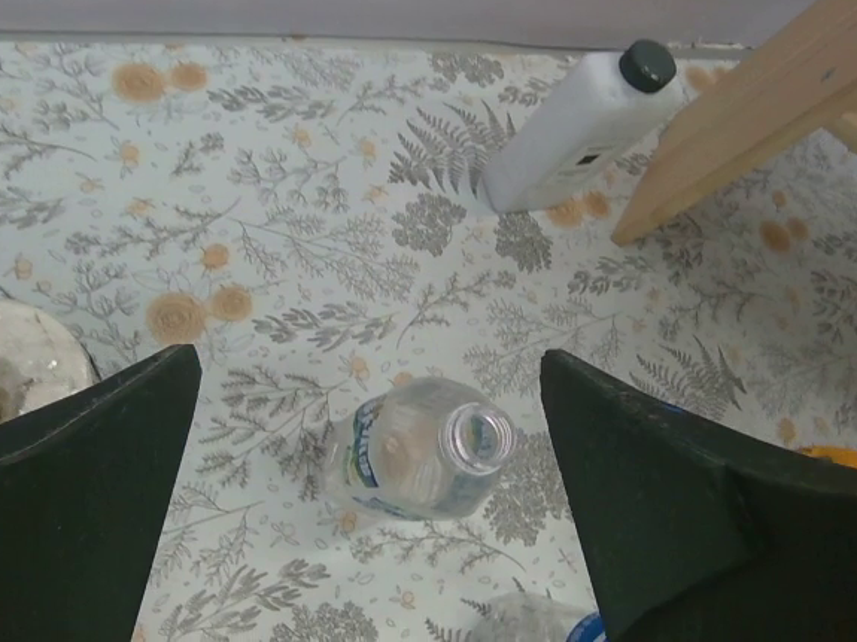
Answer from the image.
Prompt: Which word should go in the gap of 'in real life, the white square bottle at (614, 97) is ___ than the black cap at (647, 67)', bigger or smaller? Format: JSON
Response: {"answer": "bigger"}

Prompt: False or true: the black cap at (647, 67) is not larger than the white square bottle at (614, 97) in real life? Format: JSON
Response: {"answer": "true"}

